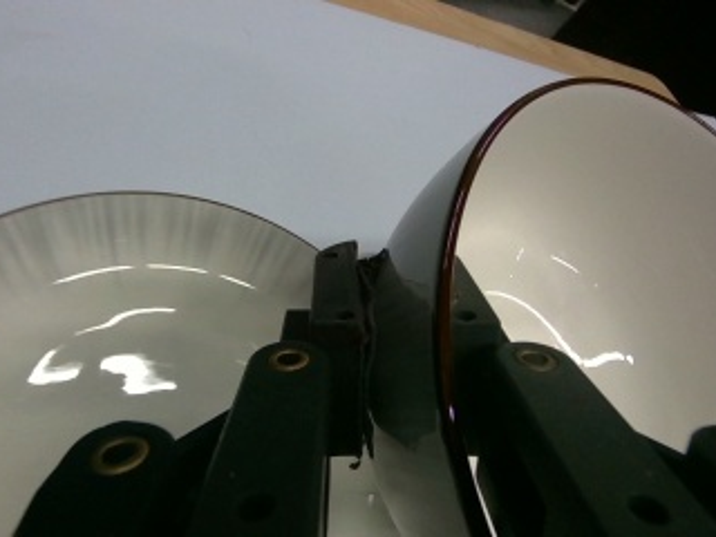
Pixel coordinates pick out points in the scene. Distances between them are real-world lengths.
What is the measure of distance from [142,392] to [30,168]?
105 millimetres

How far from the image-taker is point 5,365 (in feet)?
0.492

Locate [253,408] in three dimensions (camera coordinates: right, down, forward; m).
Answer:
(-0.013, 0.018, 0.062)

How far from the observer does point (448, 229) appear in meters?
0.084

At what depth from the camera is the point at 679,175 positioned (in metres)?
0.149

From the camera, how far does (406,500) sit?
0.081 m

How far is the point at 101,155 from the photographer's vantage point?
0.687 feet

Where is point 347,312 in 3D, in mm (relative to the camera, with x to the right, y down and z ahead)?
(-2, 8, 85)

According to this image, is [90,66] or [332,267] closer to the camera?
[332,267]

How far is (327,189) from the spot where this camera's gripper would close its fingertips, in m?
0.157

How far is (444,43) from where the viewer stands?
410 mm

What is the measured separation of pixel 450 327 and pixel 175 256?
13.8 centimetres

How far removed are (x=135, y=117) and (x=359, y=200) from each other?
12.0 cm

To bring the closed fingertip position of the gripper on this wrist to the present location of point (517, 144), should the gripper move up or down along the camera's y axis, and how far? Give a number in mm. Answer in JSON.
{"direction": "up", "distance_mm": 36}

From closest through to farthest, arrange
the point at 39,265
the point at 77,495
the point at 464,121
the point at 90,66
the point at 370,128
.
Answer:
the point at 77,495, the point at 39,265, the point at 90,66, the point at 370,128, the point at 464,121

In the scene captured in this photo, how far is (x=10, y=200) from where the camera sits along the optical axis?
18.1cm

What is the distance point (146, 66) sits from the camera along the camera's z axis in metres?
0.247

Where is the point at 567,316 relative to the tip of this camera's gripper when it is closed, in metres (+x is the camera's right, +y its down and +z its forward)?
(0.068, 0.015, 0.062)

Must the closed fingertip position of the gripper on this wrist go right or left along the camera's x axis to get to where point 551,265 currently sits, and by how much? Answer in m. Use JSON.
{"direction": "right", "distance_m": 0.063}

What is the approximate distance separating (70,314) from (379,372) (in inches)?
5.14

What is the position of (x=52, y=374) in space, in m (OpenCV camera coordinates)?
(-0.102, 0.035, 0.157)

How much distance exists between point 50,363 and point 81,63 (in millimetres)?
153

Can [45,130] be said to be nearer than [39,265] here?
No

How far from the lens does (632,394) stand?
0.168m

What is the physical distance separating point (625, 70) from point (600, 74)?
8.5 cm

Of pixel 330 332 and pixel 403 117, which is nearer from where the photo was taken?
pixel 330 332

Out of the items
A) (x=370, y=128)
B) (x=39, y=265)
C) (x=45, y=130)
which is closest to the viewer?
(x=39, y=265)
